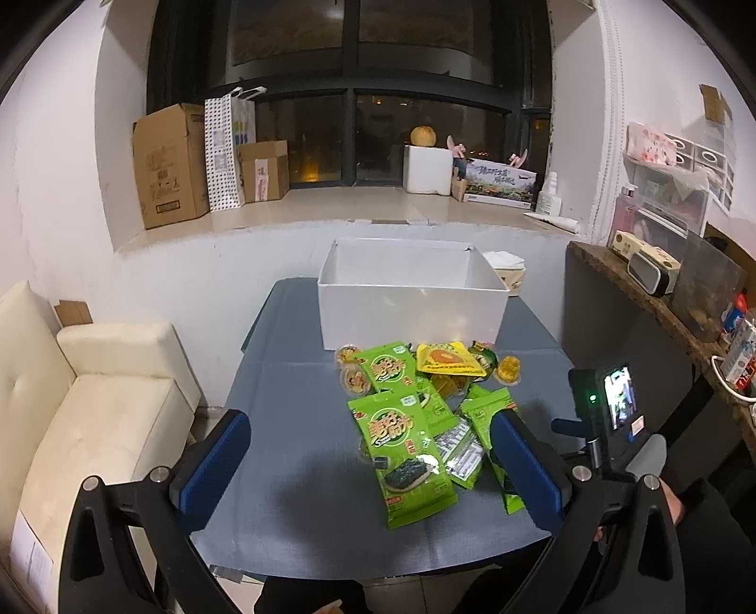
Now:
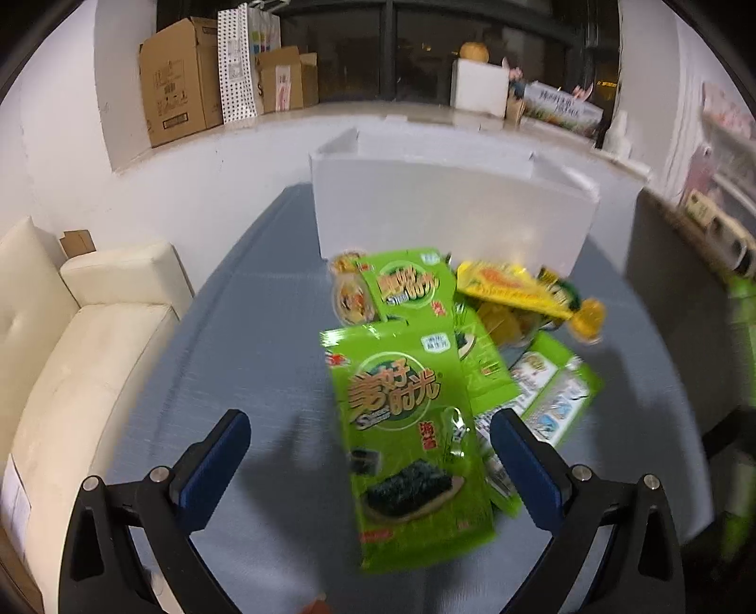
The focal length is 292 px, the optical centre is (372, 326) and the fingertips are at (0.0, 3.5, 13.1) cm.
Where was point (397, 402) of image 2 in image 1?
[393, 432]
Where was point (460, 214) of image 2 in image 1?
[416, 315]
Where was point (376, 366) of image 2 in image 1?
[380, 416]
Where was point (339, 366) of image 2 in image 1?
[361, 418]
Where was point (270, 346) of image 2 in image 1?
[306, 412]
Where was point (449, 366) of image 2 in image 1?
[416, 411]
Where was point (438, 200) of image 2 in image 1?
[401, 309]
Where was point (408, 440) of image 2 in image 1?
[401, 450]
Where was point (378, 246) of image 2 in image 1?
[365, 341]
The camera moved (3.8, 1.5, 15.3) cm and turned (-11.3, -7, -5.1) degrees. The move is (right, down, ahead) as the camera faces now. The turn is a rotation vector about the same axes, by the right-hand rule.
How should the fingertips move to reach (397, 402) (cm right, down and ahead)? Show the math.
Match in image 1: (393, 432)
Lens distortion: too large to triangulate
Depth ≈ 14.6 cm
Right of the camera = (x - centre x) * depth / focal length = (397 - 372) * 14.6 / 292 = 1.2 cm
Down from the camera = (y - centre y) * depth / focal length = (402 - 326) * 14.6 / 292 = 3.8 cm
Offset = (right, down, depth) - fingertips = (1.2, 3.8, 14.6) - (0.0, 3.5, 13.1) = (1.2, 0.3, 1.5) cm
Between the fingers? maybe
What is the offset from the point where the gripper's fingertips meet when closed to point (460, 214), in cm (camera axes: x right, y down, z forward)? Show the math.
Match in image 1: (416, 315)
Lens distortion: too large to triangulate
Depth ≈ 25.1 cm
Right of the camera ≈ 8.3 cm
Down from the camera ≈ -10.6 cm
Offset = (right, down, depth) - fingertips = (8.3, -10.6, 25.1) - (0.0, 3.5, 13.1) = (8.3, -14.1, 12.0) cm
Between the fingers? no
